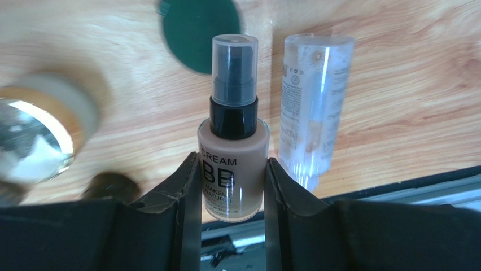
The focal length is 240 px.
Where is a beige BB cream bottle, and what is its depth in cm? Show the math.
Pixel: (232, 132)
Edge pixels: (199, 128), (268, 128)
Apparent size = 268 - 199 = 69 px
Physical size ≈ 3.5 cm
Depth = focal length · physical size / apparent size = 240 · 3.5 / 69 = 12.2 cm
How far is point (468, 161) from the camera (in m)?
0.24
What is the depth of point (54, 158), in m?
0.14
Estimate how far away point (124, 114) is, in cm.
18.0
